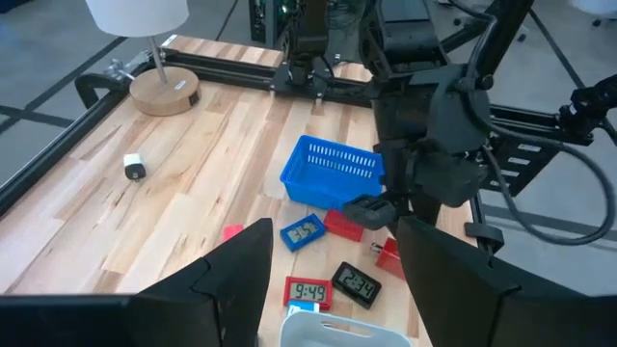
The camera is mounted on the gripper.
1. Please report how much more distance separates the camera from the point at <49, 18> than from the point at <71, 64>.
47 cm
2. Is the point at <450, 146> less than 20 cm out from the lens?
nope
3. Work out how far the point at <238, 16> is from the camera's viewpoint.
285 cm
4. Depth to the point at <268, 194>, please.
53 cm
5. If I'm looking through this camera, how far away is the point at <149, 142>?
60 cm
